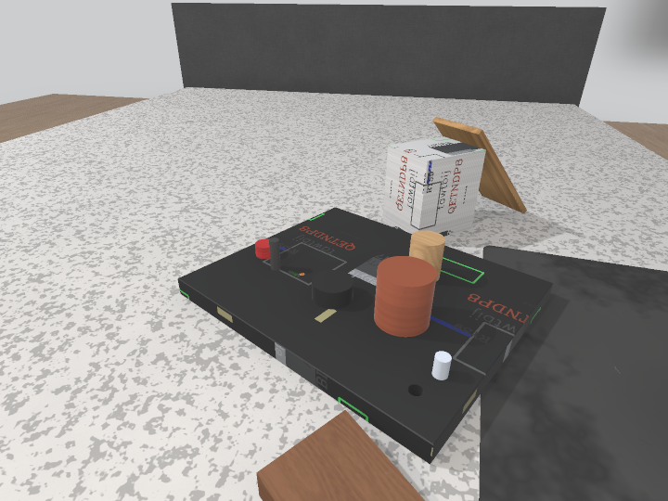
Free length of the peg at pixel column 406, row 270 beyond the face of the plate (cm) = 3.6
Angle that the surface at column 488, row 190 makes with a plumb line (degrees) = 44
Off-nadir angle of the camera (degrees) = 61
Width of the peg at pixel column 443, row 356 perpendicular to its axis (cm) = 0.8
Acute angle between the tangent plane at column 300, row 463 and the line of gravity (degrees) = 78
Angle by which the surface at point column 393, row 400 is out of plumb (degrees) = 90
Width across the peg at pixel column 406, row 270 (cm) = 3.5
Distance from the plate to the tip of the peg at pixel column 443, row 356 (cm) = 1.2
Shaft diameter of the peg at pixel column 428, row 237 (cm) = 2.4
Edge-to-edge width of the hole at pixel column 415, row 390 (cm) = 0.8
